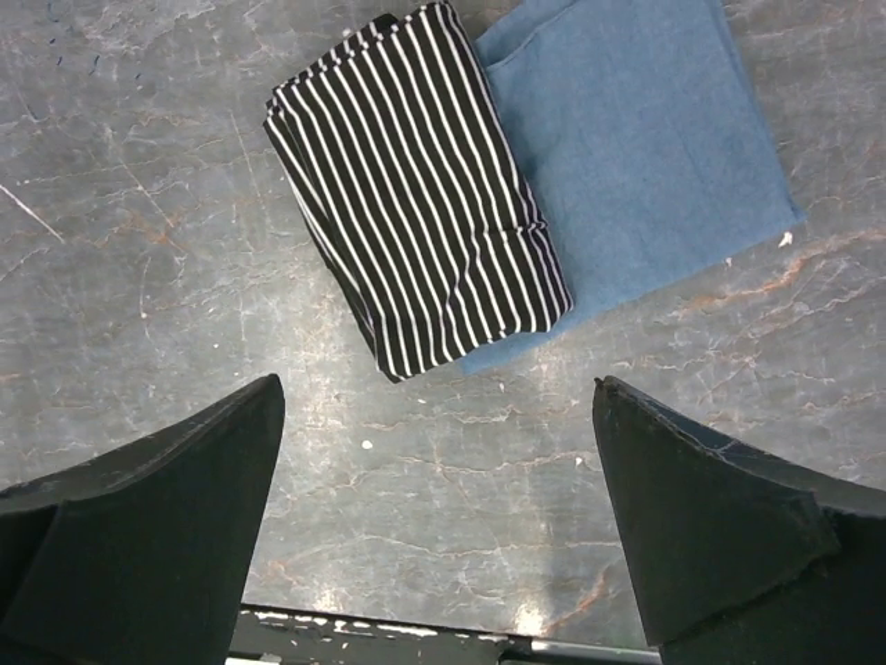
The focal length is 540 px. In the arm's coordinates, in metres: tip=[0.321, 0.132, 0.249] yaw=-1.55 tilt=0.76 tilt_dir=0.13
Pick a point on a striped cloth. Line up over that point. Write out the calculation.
Striped cloth: at (429, 227)
Where the gripper would land: (470, 321)
Error right in the picture ≈ -0.026 m
Error up in the picture ≈ 0.057 m
Picture right, in the arm's axes = (cos(yaw), sin(yaw)) = (cos(-1.55), sin(-1.55)) = (0.021, -1.000)
Picture up, in the arm's axes = (-sin(yaw), cos(yaw)) = (1.000, 0.021)
Move = error right · picture right + error up · picture up = -0.026 · (0.021, -1.000) + 0.057 · (1.000, 0.021) = (0.056, 0.027) m
New position = tip + move = (0.321, 0.132) + (0.056, 0.027) = (0.377, 0.159) m
Length of the move = √(0.056² + 0.027²) = 0.062 m
Lined up to begin with (within 0.02 m)? 0.062 ≥ 0.02, so no
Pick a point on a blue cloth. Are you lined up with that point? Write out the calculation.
Blue cloth: at (634, 125)
Where the gripper would land: (470, 321)
Error right in the picture ≈ 0.099 m
Error up in the picture ≈ 0.119 m
Picture right, in the arm's axes = (cos(yaw), sin(yaw)) = (cos(-1.55), sin(-1.55)) = (0.021, -1.000)
Picture up, in the arm's axes = (-sin(yaw), cos(yaw)) = (1.000, 0.021)
Move = error right · picture right + error up · picture up = 0.099 · (0.021, -1.000) + 0.119 · (1.000, 0.021) = (0.121, -0.097) m
New position = tip + move = (0.321, 0.132) + (0.121, -0.097) = (0.442, 0.035) m
Length of the move = √(0.121² + (-0.097)²) = 0.155 m
Lined up (within 0.02 m)? 0.155 ≥ 0.02, so no
